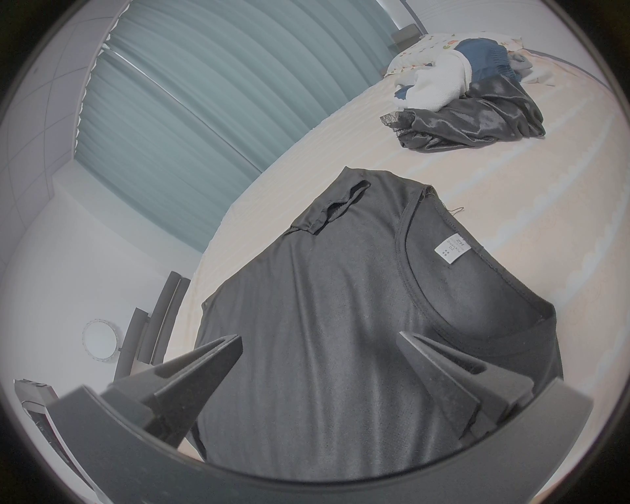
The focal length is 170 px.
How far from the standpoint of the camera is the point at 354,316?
16.4 centimetres

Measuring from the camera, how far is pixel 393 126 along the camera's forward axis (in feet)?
0.76

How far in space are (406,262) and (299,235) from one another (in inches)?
7.72

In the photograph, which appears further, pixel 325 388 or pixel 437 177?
pixel 437 177

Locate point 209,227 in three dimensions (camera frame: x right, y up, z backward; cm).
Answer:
(-132.4, 30.6, -192.9)

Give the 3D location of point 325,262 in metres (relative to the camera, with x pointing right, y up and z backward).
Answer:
(0.015, -0.014, -0.233)

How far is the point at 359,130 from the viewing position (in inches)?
16.90

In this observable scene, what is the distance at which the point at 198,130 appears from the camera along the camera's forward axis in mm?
1119

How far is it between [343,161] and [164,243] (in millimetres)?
2522

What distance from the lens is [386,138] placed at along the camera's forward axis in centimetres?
30.8

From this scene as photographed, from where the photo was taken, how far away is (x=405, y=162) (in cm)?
23.4

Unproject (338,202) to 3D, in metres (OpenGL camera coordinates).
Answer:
(0.040, 0.081, -0.272)

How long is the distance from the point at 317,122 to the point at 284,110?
0.28m

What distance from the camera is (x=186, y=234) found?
1952 millimetres

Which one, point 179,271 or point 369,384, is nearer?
point 369,384

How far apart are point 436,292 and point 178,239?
9.062ft

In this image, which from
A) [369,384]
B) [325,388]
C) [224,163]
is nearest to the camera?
[369,384]

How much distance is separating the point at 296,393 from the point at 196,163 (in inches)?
76.12

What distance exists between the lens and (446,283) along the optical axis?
12.1 cm

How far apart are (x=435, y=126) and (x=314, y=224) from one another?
247 millimetres

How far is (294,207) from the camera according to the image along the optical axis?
1.346ft

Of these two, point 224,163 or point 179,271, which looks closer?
point 224,163

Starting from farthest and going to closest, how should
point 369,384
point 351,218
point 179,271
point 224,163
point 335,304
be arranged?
point 179,271
point 224,163
point 351,218
point 335,304
point 369,384
